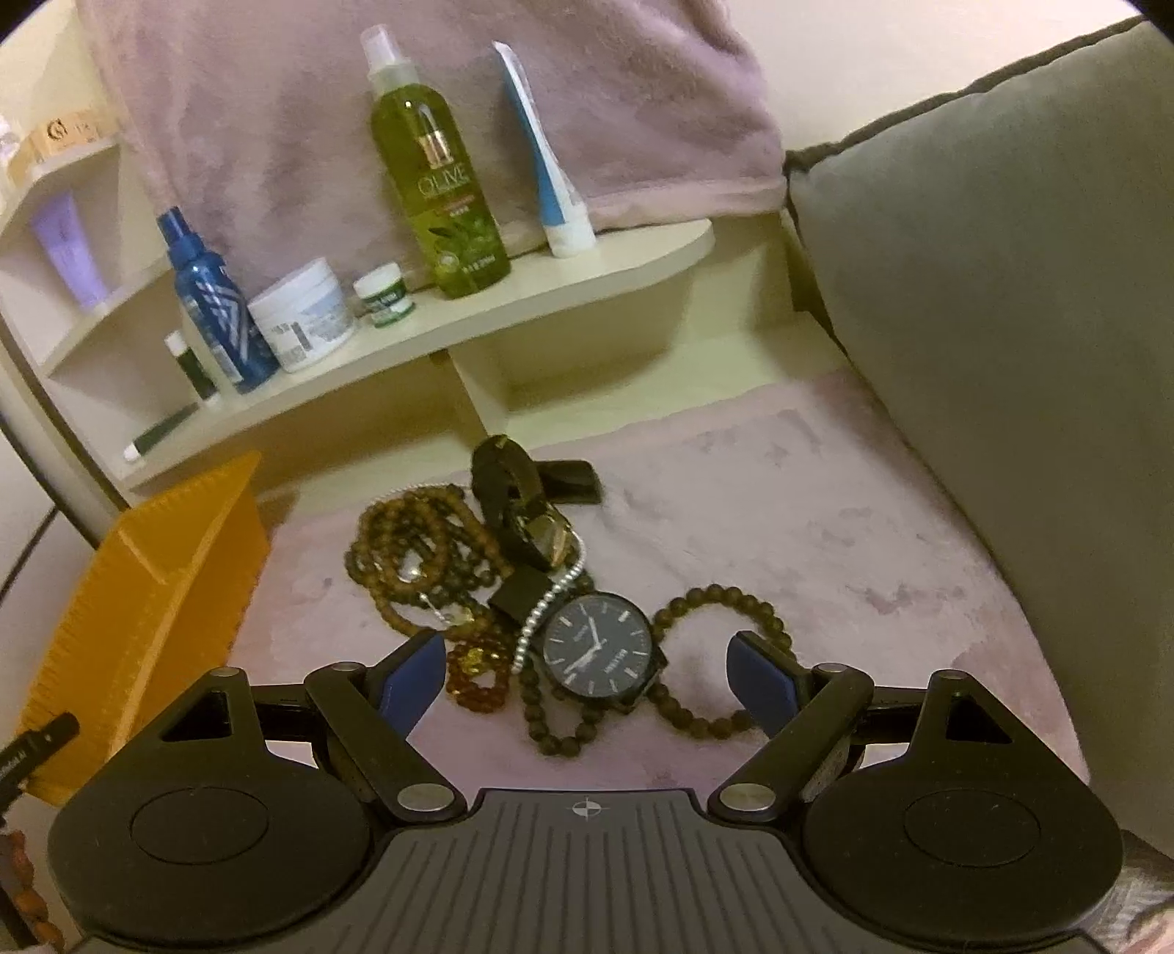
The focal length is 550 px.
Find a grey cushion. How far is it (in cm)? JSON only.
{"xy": [991, 331], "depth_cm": 15.7}
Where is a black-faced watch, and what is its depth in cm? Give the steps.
Pixel: (595, 641)
Opposite edges: (555, 615), (649, 685)
Size in the image = √((649 - 555)² + (685 - 615)²) = 117 px
True size ≈ 4.5 cm
Distance from the camera = focal length × true size / size in the image = 550 × 4.5 / 117 = 21.2 cm
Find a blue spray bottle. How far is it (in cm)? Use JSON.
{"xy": [209, 307], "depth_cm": 29.9}
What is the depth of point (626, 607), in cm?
21.2
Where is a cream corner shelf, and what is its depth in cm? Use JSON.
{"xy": [513, 293], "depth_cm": 28.9}
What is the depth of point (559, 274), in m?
0.289
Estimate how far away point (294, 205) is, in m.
0.297
